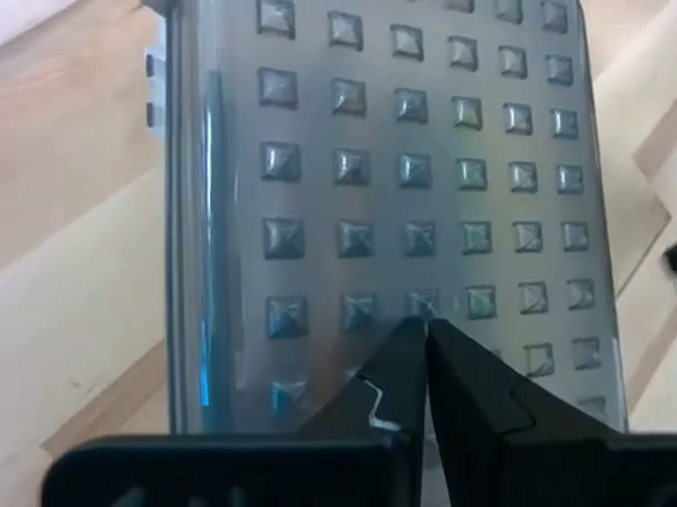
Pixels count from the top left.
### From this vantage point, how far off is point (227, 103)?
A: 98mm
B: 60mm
A

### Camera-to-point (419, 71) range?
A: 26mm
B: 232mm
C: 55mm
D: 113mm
D

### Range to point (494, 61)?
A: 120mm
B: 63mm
A

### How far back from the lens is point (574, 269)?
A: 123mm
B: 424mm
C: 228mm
A

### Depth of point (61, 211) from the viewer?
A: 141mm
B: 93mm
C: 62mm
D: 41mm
A

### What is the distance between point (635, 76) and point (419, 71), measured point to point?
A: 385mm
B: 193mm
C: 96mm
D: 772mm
B

